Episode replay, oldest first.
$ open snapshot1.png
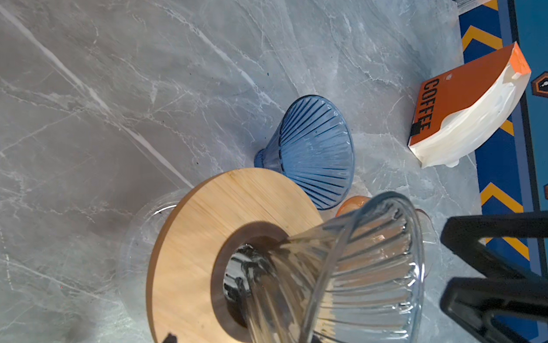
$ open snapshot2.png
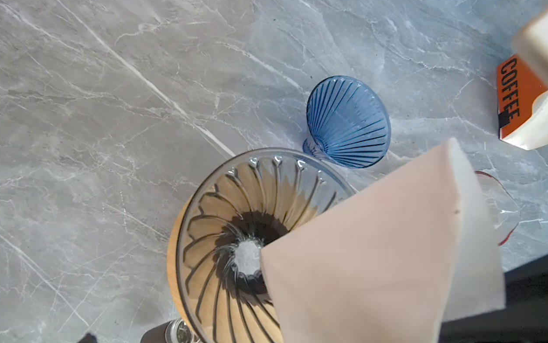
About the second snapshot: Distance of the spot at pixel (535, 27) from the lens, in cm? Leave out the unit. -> 8.0
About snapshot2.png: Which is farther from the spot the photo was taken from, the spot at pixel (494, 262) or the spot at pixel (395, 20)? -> spot at pixel (395, 20)
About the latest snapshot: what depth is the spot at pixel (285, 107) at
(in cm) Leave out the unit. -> 38.5
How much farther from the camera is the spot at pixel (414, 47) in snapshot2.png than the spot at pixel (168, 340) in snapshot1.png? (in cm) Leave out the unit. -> 40.2
